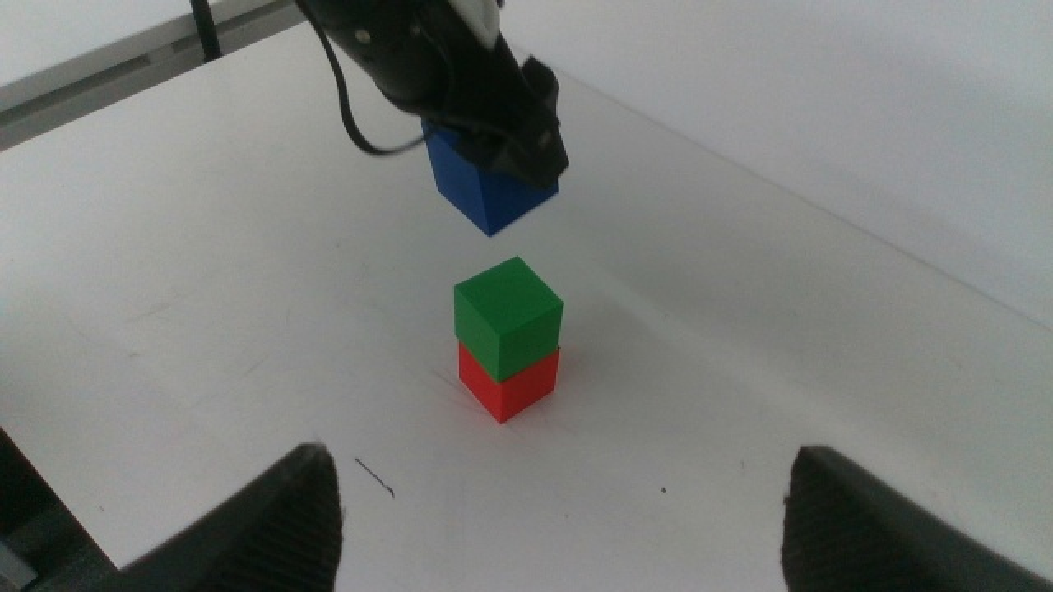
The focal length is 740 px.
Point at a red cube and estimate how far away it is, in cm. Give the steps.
Location: (505, 383)
Edges: (461, 382), (553, 387)
Size in the image = sqrt((553 - 461)**2 + (387 - 382)**2) = 92 px
True size ~ 6.5 cm
Distance from the camera = focal length * true size / size in the image = 740 * 6.5 / 92 = 52.3 cm
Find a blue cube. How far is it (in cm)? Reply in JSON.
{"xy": [482, 183], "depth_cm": 36.0}
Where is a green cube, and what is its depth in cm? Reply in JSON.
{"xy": [509, 309], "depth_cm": 45.4}
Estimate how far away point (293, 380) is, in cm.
52.6
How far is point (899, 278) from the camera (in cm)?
64.6
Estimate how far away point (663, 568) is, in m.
0.455
